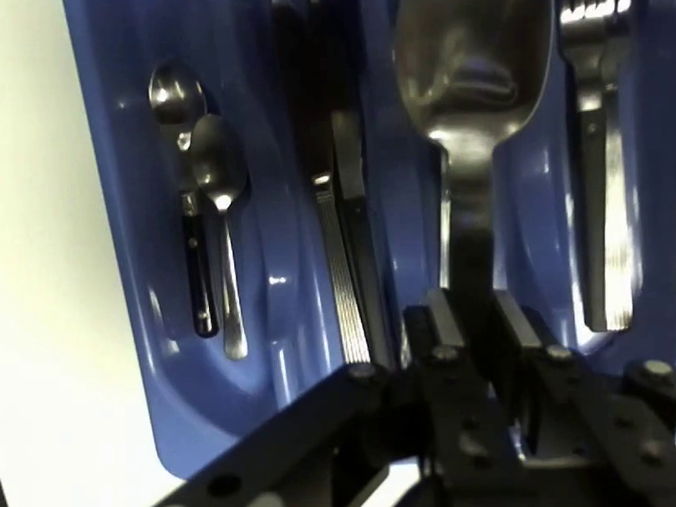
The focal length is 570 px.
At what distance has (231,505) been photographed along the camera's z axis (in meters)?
0.09

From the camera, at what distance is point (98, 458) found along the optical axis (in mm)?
369

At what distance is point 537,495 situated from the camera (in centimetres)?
7.8

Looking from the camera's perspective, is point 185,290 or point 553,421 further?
point 185,290

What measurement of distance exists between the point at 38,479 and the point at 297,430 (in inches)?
13.81

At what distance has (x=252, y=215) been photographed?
29.7 centimetres

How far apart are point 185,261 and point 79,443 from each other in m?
0.16

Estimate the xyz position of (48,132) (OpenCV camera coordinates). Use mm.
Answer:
(-167, -70, 338)

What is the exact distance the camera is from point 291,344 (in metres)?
0.31

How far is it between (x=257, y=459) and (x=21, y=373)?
33.0cm

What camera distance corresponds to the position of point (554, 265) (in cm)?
28.1

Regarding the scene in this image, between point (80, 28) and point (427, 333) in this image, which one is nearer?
point (427, 333)

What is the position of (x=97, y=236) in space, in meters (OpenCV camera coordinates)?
(-0.142, -0.010, 0.345)

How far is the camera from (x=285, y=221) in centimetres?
29.7

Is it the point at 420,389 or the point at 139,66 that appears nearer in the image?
the point at 420,389

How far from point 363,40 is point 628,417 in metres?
0.22

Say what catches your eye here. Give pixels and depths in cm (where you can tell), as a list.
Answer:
- fork (591, 55)
- black-handled spoon (189, 190): 28.9 cm
- metal strip (445, 221)
- all-metal spoon (226, 230): 29.4 cm
- large silver spoon (473, 114)

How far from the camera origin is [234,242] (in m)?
0.30
